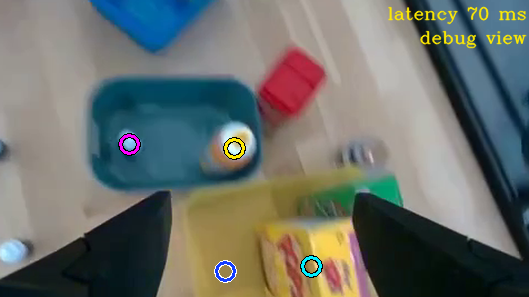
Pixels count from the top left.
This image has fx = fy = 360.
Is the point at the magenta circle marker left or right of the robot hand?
Left, judging by the image.
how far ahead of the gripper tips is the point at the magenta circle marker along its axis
About 0.214 m along the axis.
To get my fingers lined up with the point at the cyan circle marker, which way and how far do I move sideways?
From here, 0.047 m right.
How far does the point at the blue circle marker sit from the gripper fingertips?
Something like 0.278 m.
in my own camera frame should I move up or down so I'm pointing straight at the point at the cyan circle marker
Direction: down.
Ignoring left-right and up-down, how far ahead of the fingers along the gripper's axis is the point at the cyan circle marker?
Around 0.122 m forward.
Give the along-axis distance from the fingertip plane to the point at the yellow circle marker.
Roughly 0.179 m ahead of the tips.
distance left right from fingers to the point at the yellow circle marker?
Approximately 0.010 m left.
